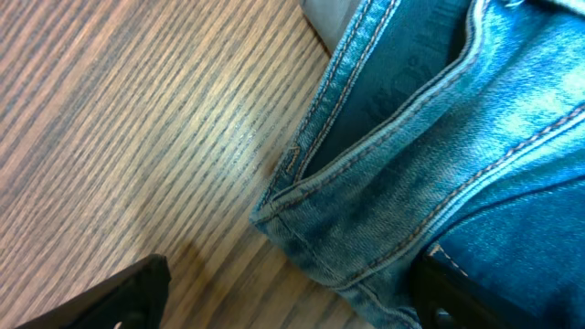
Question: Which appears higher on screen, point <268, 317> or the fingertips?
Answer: the fingertips

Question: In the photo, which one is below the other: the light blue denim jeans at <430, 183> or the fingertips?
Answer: the fingertips

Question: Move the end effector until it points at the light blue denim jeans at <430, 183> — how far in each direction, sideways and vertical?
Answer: 0.036 m right, 0.035 m up

